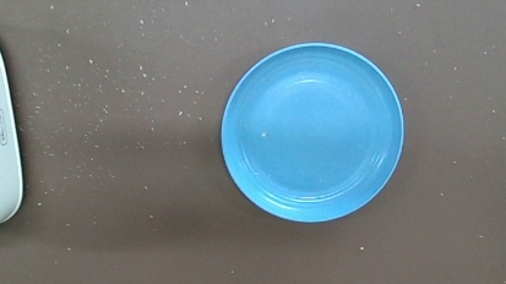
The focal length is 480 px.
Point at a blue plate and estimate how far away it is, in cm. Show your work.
Location: (311, 135)
Opposite edges: (222, 132), (403, 132)
Apparent size = 403 - 222 = 181 px
True size: about 19.8 cm
Depth = focal length * true size / apparent size = 480 * 19.8 / 181 = 52.5 cm
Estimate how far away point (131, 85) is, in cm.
52.3
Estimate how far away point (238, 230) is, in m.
0.57
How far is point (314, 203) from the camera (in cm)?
54.6
